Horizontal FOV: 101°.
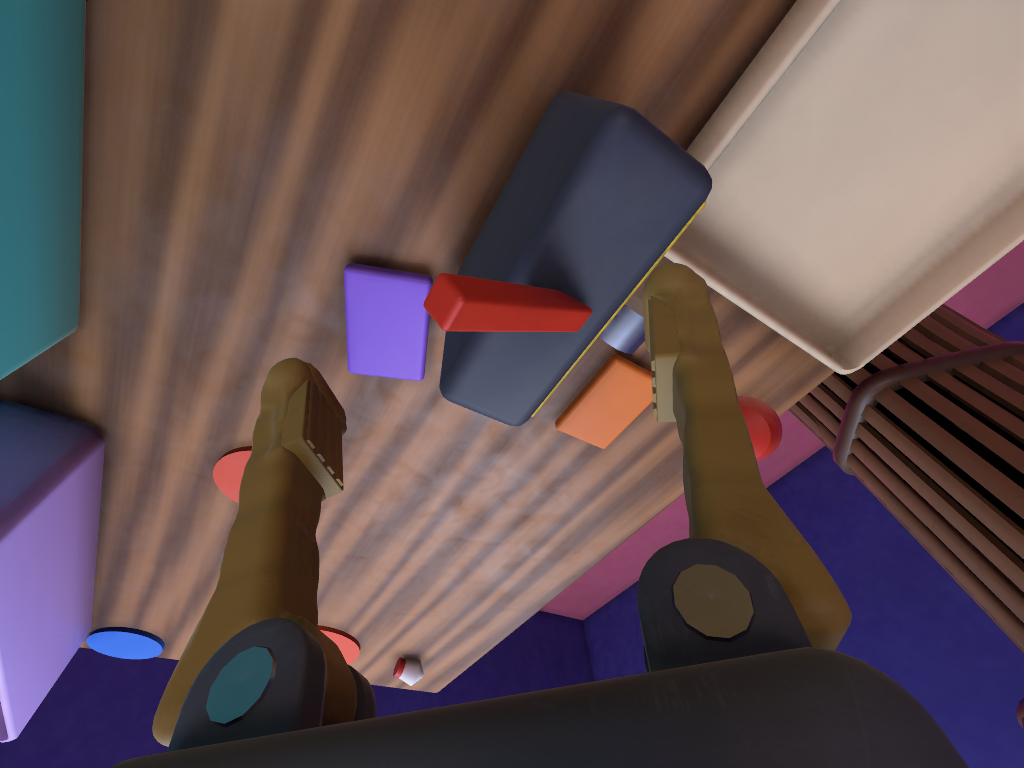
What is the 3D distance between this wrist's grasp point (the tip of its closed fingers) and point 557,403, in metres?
0.254

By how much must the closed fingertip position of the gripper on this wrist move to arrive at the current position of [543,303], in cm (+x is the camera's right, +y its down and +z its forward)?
(2.0, -1.7, 1.2)

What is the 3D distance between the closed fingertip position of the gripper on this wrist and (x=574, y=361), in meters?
0.071

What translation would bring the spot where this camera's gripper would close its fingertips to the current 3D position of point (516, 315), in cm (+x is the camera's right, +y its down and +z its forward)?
(1.1, -1.2, 0.4)

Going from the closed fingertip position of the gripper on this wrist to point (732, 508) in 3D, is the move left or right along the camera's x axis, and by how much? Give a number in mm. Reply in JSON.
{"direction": "right", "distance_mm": 43}

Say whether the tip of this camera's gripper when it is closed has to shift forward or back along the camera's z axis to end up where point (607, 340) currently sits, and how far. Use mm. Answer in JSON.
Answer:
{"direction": "forward", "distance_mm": 72}

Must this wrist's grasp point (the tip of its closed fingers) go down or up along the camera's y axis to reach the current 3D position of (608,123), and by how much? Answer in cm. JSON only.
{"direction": "up", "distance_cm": 7.5}

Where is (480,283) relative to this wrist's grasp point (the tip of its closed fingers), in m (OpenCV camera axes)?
(0.000, -0.020, -0.006)

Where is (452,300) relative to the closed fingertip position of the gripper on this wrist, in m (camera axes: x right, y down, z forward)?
(-0.007, -0.012, -0.018)

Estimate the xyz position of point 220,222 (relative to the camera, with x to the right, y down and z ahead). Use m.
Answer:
(-0.188, -0.104, 0.271)

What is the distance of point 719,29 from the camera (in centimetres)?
22.9

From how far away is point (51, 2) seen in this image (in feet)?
0.616

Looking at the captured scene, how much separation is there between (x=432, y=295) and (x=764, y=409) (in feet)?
0.479

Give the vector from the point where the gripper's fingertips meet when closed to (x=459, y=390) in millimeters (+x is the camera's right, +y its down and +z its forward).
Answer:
(-15, 14, 61)

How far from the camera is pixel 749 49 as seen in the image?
0.773ft

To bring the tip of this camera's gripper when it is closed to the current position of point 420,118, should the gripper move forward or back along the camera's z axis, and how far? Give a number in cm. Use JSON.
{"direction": "forward", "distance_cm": 11.0}

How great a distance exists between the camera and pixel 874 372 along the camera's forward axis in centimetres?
66.5

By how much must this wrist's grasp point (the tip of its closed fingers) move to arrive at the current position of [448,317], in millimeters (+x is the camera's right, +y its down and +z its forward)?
(-8, -8, -16)
